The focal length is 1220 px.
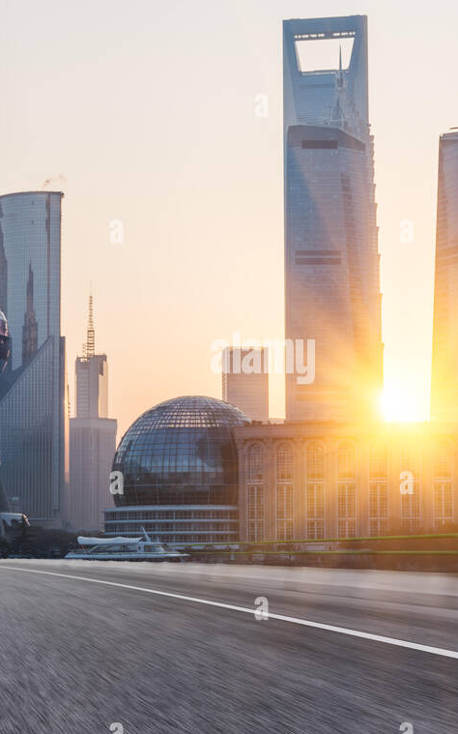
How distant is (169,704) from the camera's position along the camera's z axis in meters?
6.56

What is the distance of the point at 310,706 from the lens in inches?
252

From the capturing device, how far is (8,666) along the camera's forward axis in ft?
28.2

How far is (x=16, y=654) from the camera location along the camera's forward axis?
9.45 m

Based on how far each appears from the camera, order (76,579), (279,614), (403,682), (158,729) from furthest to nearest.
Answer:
(76,579), (279,614), (403,682), (158,729)

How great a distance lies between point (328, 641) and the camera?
998cm

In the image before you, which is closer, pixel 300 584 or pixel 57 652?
pixel 57 652

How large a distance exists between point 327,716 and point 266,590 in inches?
551

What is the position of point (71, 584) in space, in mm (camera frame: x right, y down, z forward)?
(-2895, 4000, 22383)

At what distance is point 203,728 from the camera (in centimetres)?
575

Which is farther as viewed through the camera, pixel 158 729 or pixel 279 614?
pixel 279 614

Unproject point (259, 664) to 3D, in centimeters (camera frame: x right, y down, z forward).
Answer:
(21, 206, 838)

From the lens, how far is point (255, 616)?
1309 centimetres

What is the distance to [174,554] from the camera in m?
71.3

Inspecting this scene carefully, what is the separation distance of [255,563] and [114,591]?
35287mm

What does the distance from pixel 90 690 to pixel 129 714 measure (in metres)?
1.01

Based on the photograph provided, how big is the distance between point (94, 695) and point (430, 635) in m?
4.15

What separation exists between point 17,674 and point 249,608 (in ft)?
21.7

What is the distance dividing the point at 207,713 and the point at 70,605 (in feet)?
31.1

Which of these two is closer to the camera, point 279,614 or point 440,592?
point 279,614

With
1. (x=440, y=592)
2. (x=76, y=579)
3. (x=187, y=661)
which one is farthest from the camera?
(x=76, y=579)

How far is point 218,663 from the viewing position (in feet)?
27.8

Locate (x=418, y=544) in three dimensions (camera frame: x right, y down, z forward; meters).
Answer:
(6.38, 6.00, 40.74)
